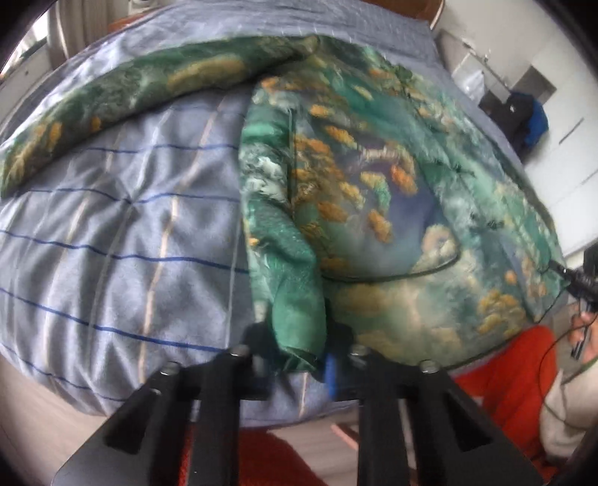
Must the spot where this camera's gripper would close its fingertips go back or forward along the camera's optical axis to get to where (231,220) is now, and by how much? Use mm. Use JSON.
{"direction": "forward", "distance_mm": 28}

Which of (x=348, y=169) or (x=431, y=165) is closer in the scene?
(x=348, y=169)

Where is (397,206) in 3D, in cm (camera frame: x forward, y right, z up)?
(15.9, 7.4, 3.1)

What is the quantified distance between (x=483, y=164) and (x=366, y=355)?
42.2 centimetres

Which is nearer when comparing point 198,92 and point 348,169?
point 348,169

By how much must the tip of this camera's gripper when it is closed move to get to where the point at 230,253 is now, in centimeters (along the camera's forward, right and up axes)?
(1.6, -4.3, 3.1)

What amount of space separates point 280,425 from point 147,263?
143mm

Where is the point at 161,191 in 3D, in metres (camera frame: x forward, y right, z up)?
(0.158, -0.108, 0.044)

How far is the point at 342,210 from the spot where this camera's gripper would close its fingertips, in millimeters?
66

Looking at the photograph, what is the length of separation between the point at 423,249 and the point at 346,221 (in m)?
0.060

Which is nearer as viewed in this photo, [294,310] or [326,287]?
[294,310]

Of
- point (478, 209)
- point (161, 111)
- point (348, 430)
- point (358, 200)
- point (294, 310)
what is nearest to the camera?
point (294, 310)

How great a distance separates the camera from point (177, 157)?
168mm

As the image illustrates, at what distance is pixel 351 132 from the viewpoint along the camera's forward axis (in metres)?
0.192

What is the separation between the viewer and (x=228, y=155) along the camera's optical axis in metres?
0.178

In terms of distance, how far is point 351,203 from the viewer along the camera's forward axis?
0.485ft

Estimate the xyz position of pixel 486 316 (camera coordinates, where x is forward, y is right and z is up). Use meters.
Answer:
(0.134, 0.153, -0.056)

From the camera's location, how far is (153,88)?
16.3 centimetres

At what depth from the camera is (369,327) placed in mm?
119

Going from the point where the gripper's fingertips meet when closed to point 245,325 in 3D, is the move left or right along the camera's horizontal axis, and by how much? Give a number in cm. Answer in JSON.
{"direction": "left", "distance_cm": 3.0}

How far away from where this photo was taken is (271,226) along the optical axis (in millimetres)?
118

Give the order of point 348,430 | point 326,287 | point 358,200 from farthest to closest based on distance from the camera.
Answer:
point 348,430 → point 358,200 → point 326,287

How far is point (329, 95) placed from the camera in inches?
9.11

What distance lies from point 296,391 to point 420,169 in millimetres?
226

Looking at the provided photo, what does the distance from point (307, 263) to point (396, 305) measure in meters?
0.059

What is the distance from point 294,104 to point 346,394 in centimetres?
22.1

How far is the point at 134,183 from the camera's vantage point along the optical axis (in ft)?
0.519
